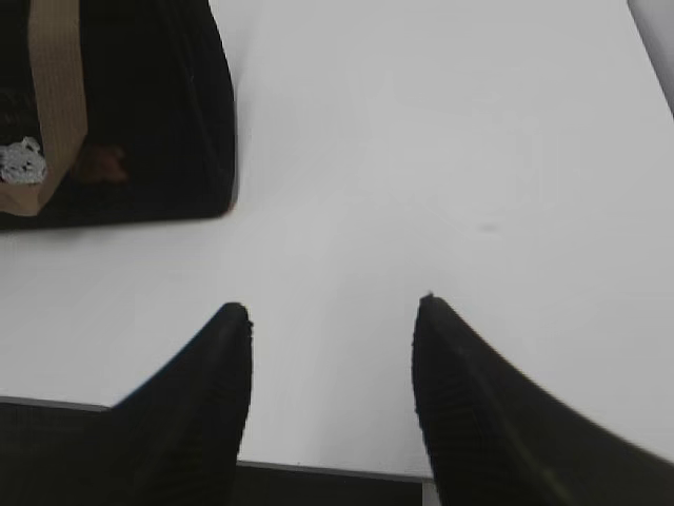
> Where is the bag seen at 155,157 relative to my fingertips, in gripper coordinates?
left by 4.6 in, down by 1.0 in, forward by 9.7 in
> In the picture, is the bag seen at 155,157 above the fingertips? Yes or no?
yes
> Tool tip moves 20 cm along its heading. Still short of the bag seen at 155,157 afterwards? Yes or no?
yes
